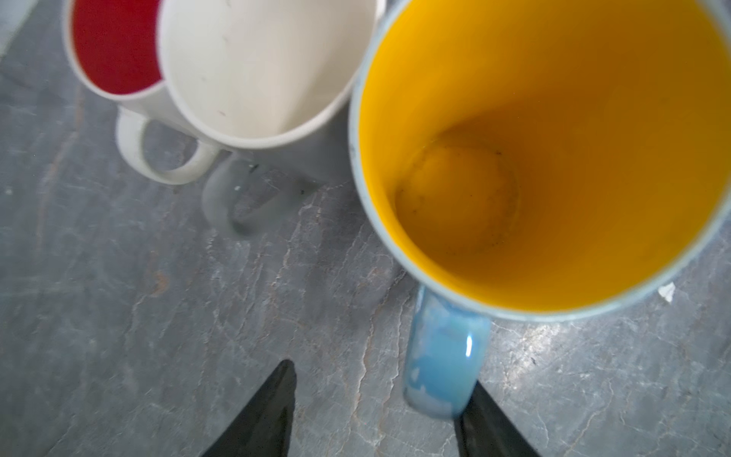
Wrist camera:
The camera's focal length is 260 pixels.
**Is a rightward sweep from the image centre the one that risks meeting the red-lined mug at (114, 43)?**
No.

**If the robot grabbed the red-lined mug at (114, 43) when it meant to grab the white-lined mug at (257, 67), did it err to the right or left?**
Left.

